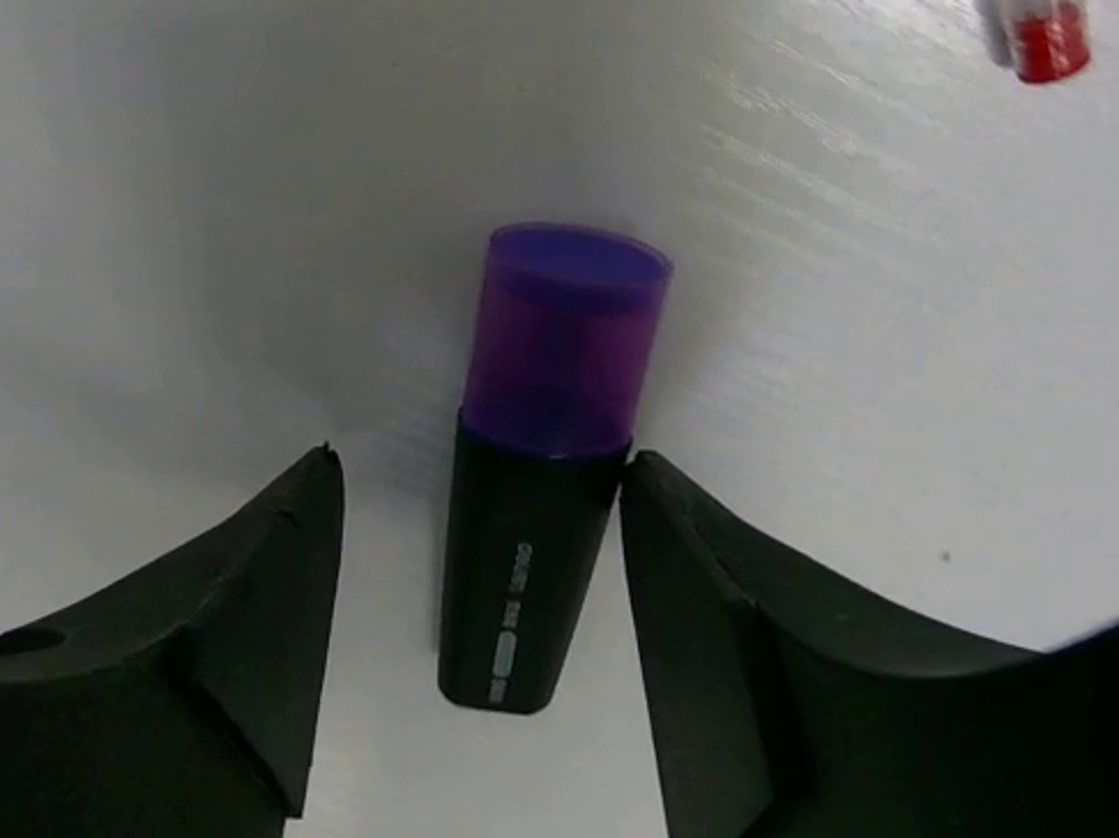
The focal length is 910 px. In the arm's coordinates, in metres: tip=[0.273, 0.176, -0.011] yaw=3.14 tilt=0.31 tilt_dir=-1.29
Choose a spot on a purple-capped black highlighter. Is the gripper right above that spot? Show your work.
Purple-capped black highlighter: at (539, 466)
Where the gripper would land: (480, 467)
Gap right in the image ≈ 0.010 m
Gap up in the image ≈ 0.007 m
Image right, in the arm's axes = (cos(yaw), sin(yaw)) = (cos(3.14), sin(3.14)) = (-1.000, 0.002)
Image up, in the arm's axes = (-sin(yaw), cos(yaw)) = (-0.002, -1.000)
Move = gap right × image right + gap up × image up = 0.010 × (-1.000, 0.002) + 0.007 × (-0.002, -1.000) = (-0.010, -0.007) m
Goal = tip + move = (0.273, 0.176) + (-0.010, -0.007) = (0.263, 0.169) m
Length of the move = √((-0.010)² + (-0.007)²) = 0.012 m
Lined up (within 0.02 m)? 0.012 < 0.02, so yes
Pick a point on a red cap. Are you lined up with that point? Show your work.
Red cap: at (1053, 47)
Where the gripper would land: (480, 467)
Gap right in the image ≈ 0.071 m
Gap up in the image ≈ 0.069 m
Image right, in the arm's axes = (cos(yaw), sin(yaw)) = (cos(3.14), sin(3.14)) = (-1.000, 0.002)
Image up, in the arm's axes = (-sin(yaw), cos(yaw)) = (-0.002, -1.000)
Move = gap right × image right + gap up × image up = 0.071 × (-1.000, 0.002) + 0.069 × (-0.002, -1.000) = (-0.071, -0.069) m
Goal = tip + move = (0.273, 0.176) + (-0.071, -0.069) = (0.202, 0.107) m
Length of the move = √((-0.071)² + (-0.069)²) = 0.099 m
Lined up (within 0.02 m)? 0.099 ≥ 0.02, so no
